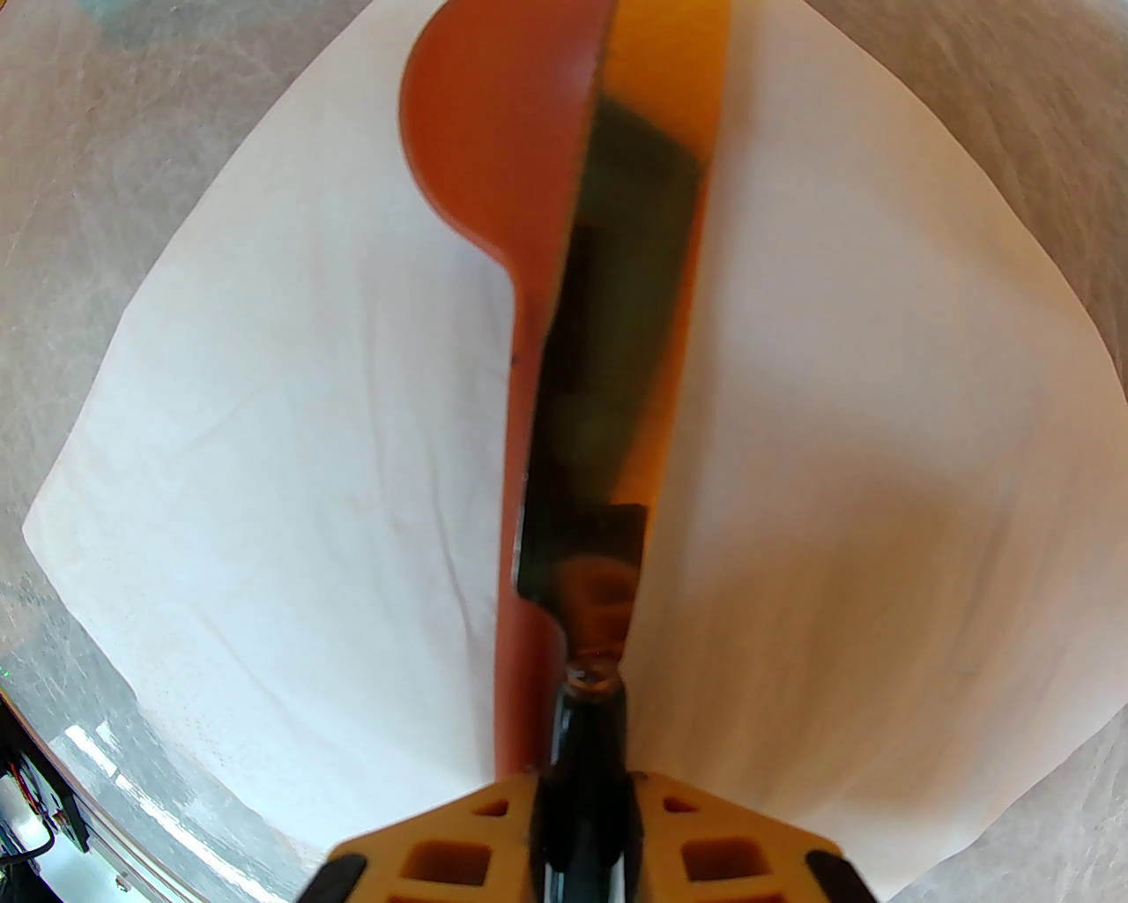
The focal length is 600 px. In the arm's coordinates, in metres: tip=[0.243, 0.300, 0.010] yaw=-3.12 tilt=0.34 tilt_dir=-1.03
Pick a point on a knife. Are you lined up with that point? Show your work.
Knife: pixel (618, 351)
Going straight down, the gripper lands at: (585, 779)
Gap right in the image: about 0.005 m
Gap up in the image: about 0.068 m
Image right, in the arm's axes = (cos(yaw), sin(yaw)) = (cos(-3.12), sin(-3.12)) = (-1.000, -0.022)
Image up, in the arm's axes = (-sin(yaw), cos(yaw)) = (0.022, -1.000)
Move = gap right * image right + gap up * image up = 0.005 * (-1.000, -0.022) + 0.068 * (0.022, -1.000) = (-0.004, -0.068) m
Goal = tip + move = (0.243, 0.300) + (-0.004, -0.068) = (0.239, 0.232) m
Distance to move = sqrt((-0.004)^2 + (-0.068)^2) = 0.068 m
Lined up (within 0.02 m)? 0.068 >= 0.02, so no
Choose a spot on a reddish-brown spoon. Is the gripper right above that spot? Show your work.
Reddish-brown spoon: pixel (494, 133)
Going straight down, the gripper lands at: (585, 779)
Gap right in the image: about -0.010 m
Gap up in the image: about 0.097 m
Image right, in the arm's axes = (cos(yaw), sin(yaw)) = (cos(-3.12), sin(-3.12)) = (-1.000, -0.022)
Image up, in the arm's axes = (-sin(yaw), cos(yaw)) = (0.022, -1.000)
Move = gap right * image right + gap up * image up = -0.010 * (-1.000, -0.022) + 0.097 * (0.022, -1.000) = (0.012, -0.097) m
Goal = tip + move = (0.243, 0.300) + (0.012, -0.097) = (0.255, 0.203) m
Distance to move = sqrt(0.012^2 + (-0.097)^2) = 0.098 m
Lined up (within 0.02 m)? 0.098 >= 0.02, so no
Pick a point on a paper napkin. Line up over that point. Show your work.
Paper napkin: pixel (881, 442)
Going straight down, the gripper lands at: (585, 779)
Gap right in the image: about 0.042 m
Gap up in the image: about 0.057 m
Image right, in the arm's axes = (cos(yaw), sin(yaw)) = (cos(-3.12), sin(-3.12)) = (-1.000, -0.022)
Image up, in the arm's axes = (-sin(yaw), cos(yaw)) = (0.022, -1.000)
Move = gap right * image right + gap up * image up = 0.042 * (-1.000, -0.022) + 0.057 * (0.022, -1.000) = (-0.041, -0.058) m
Goal = tip + move = (0.243, 0.300) + (-0.041, -0.058) = (0.202, 0.242) m
Distance to move = sqrt((-0.041)^2 + (-0.058)^2) = 0.071 m
Lined up to begin with (within 0.02 m)? 0.071 >= 0.02, so no
